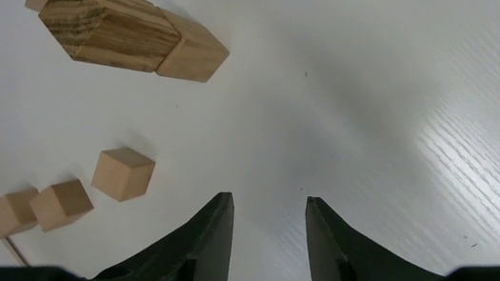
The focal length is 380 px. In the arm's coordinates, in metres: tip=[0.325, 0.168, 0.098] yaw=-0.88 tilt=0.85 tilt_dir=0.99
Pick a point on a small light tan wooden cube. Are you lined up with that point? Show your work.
Small light tan wooden cube: at (124, 171)
Going straight down, the gripper lands at: (320, 172)
Error right in the picture ~ -0.138 m
Error up in the picture ~ -0.001 m
Picture right, in the arm's axes = (cos(yaw), sin(yaw)) = (cos(-0.88), sin(-0.88)) = (0.637, -0.771)
Picture up, in the arm's axes = (-sin(yaw), cos(yaw)) = (0.771, 0.637)
Move = error right * picture right + error up * picture up = -0.138 * (0.637, -0.771) + (-0.001) * (0.771, 0.637) = (-0.089, 0.106) m
Goal = tip + move = (0.325, 0.168) + (-0.089, 0.106) = (0.236, 0.274) m
Distance to move = sqrt((-0.089)**2 + 0.106**2) = 0.138 m
Lined up (within 0.02 m)? 0.138 >= 0.02, so no
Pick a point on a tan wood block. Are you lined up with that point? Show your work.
Tan wood block: at (105, 26)
Going straight down, the gripper lands at: (320, 172)
Error right in the picture ~ -0.075 m
Error up in the picture ~ 0.076 m
Picture right, in the arm's axes = (cos(yaw), sin(yaw)) = (cos(-0.88), sin(-0.88)) = (0.637, -0.771)
Picture up, in the arm's axes = (-sin(yaw), cos(yaw)) = (0.771, 0.637)
Move = error right * picture right + error up * picture up = -0.075 * (0.637, -0.771) + 0.076 * (0.771, 0.637) = (0.011, 0.106) m
Goal = tip + move = (0.325, 0.168) + (0.011, 0.106) = (0.336, 0.274) m
Distance to move = sqrt(0.011**2 + 0.106**2) = 0.107 m
Lined up (within 0.02 m)? 0.107 >= 0.02, so no
